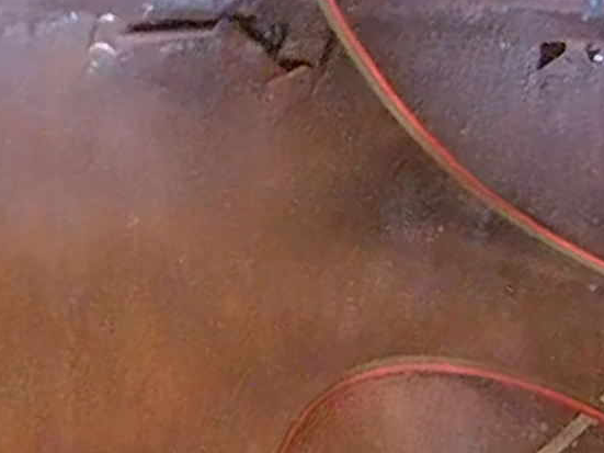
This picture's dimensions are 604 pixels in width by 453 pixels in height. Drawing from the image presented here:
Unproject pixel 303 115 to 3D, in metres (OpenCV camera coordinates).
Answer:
(0.003, -0.234, 1.626)

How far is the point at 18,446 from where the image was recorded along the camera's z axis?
1.203 meters

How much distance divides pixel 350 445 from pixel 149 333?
0.443 meters

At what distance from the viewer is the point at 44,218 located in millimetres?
1539

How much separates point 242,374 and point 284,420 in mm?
126

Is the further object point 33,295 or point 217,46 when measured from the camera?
point 217,46

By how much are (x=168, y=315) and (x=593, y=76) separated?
978 mm

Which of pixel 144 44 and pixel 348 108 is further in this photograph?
pixel 144 44

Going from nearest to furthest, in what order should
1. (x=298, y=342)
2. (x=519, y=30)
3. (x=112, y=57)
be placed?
(x=298, y=342)
(x=519, y=30)
(x=112, y=57)

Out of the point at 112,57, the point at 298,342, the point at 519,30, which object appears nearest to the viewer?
the point at 298,342

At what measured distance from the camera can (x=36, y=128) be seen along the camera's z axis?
1690 millimetres

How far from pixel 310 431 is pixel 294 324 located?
238mm

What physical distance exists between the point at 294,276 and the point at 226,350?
19.2 centimetres

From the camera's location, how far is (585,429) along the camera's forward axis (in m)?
1.087

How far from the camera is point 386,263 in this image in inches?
54.42

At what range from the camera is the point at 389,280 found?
1.361 meters

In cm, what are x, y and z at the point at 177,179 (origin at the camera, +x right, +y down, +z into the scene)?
(-26.2, -9.9, 161.9)

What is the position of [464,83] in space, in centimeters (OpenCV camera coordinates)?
(34.9, -30.6, 163.6)

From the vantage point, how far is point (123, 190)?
159.6cm

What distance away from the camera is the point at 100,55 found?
181.8cm

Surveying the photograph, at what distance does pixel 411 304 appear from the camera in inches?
52.33

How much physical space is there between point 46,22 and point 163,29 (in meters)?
0.308

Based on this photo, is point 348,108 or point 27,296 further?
point 348,108
